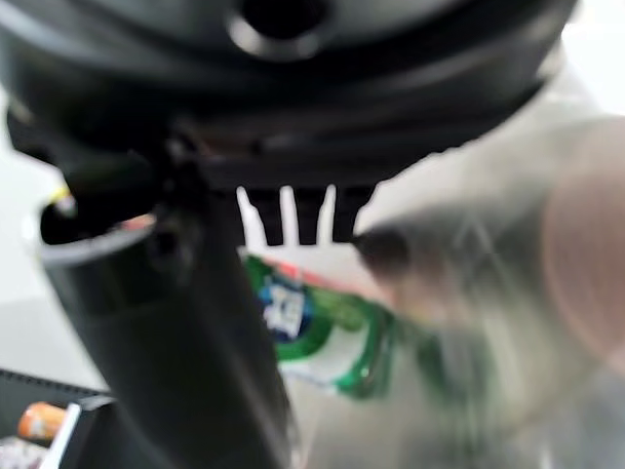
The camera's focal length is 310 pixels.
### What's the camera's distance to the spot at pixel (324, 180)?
8.1 cm.

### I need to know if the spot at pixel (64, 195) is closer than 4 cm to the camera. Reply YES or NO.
NO.

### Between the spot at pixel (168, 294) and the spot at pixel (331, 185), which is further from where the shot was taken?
The spot at pixel (331, 185).

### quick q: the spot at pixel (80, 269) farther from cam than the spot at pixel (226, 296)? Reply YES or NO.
NO.

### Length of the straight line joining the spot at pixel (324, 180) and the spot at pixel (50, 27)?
5.7 cm.

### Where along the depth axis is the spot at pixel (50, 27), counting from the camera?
4.2 cm.

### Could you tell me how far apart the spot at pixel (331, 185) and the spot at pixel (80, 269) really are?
5.9 cm.

